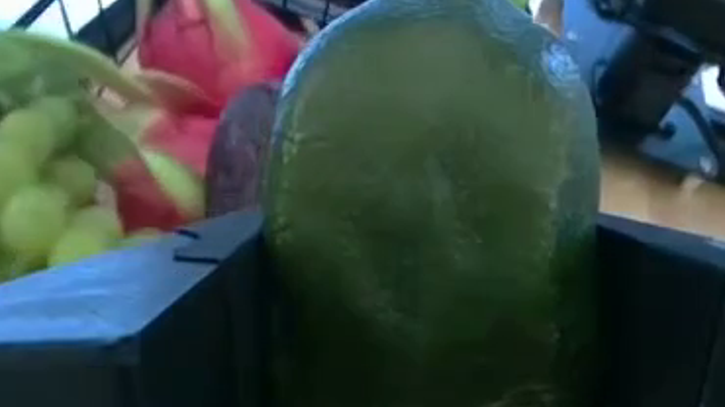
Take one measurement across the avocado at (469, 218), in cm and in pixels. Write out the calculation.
Actual span ≈ 4.5 cm
Edge pixels: (267, 218), (594, 218)
Span in the image = 594 − 267 = 327 px
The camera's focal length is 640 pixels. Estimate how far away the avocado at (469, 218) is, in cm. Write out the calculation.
Distance from the camera = focal length × actual span ÷ span in the image = 640 × 4.5 ÷ 327 = 8.8 cm
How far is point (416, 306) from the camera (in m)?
0.08
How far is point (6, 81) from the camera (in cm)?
21.6
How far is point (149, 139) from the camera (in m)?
0.24
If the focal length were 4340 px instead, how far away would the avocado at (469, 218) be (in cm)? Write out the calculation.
Distance from the camera = focal length × actual span ÷ span in the image = 4340 × 4.5 ÷ 327 = 59.7 cm
